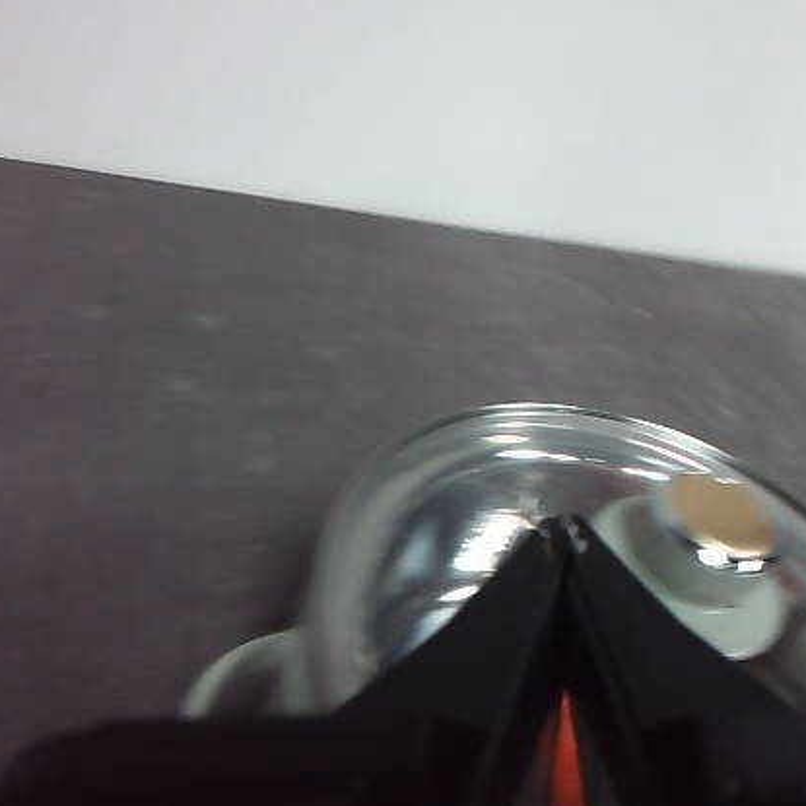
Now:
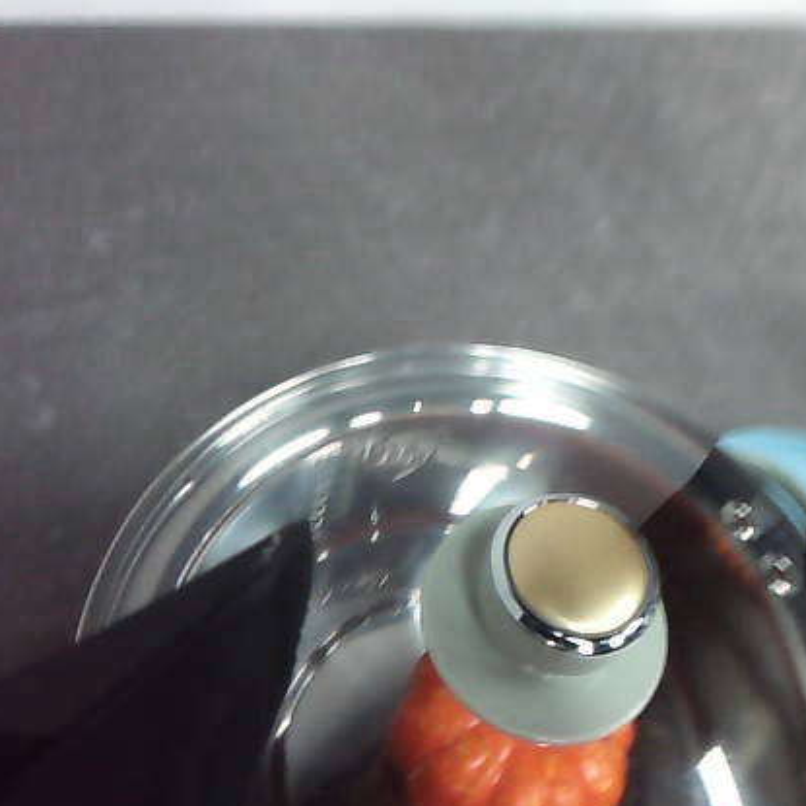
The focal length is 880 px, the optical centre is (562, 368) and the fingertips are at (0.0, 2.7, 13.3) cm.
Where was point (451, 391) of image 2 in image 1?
[607, 451]
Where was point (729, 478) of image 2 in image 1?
out of view
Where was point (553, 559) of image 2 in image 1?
[700, 505]
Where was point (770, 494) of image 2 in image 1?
out of view
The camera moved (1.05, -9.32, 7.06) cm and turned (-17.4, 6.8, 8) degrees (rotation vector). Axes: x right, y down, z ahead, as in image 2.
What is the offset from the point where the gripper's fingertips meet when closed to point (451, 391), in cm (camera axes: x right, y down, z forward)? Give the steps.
Match in image 1: (607, 451)
Lens distortion: small
Without the rotation = (607, 451) rotated by (17.4, -6.8, -8) degrees = (494, 181)
Parallax in y = 181 − 391 = -210 px
Pixels from centre = 181 − 368 = -187 px
Depth = (focal length × move down − pixels from centre × move ahead) / parallax = (880 × (-9.32) − (-187) × 7.06) / (-210) = (-8201.6 − (-1320.22)) / (-210) = -6881.38 / (-210) = 32.8 cm
Right of the camera = (x − centre x) × depth / focal length = (451 − 562) × 32.8 / 880 = -4.1 cm
Down from the camera = (y − centre y) × depth / focal length = (391 − 368) × 32.8 / 880 = 0.9 cm
From the fingertips = (right, down, depth) − fingertips = (-4.1, 0.9, 32.8) − (0.0, 2.7, 13.3) = (-4.1, -1.8, 19.5) cm
Between the fingers? no
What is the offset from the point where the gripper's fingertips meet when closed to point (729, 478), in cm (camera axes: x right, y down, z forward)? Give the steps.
Match in image 1: out of view, so can't triangulate
Depth ≈ 33.1 cm
Right of the camera = (x − centre x) × depth / focal length = (729 − 562) × 33.1 / 880 = 6.3 cm
Down from the camera = (y − centre y) × depth / focal length = (478 − 368) × 33.1 / 880 = 4.1 cm
From the fingertips = (right, down, depth) − fingertips = (6.3, 4.1, 33.1) − (0.0, 2.7, 13.3) = (6.3, 1.4, 19.8) cm
Between the fingers? no
